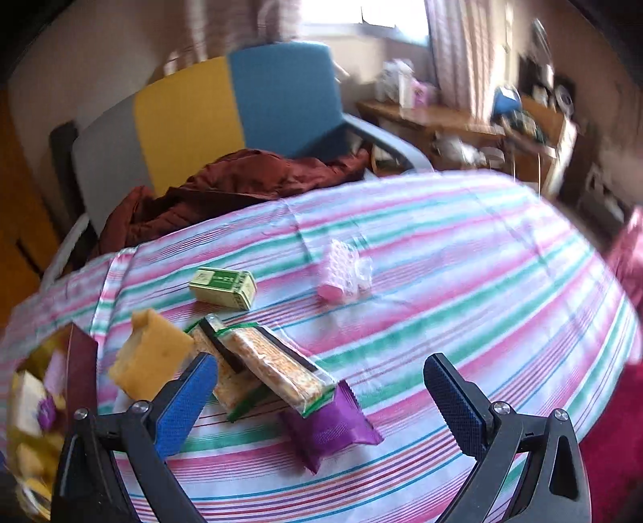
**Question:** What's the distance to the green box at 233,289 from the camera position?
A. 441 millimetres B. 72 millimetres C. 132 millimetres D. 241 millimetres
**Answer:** D

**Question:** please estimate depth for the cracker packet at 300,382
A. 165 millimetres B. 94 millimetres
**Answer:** A

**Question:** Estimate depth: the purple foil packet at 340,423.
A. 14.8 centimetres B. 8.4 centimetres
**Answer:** A

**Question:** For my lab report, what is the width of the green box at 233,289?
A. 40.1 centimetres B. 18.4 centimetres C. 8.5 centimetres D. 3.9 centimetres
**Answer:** D

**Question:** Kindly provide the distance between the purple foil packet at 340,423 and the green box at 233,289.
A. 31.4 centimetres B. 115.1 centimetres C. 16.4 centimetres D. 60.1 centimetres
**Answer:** C

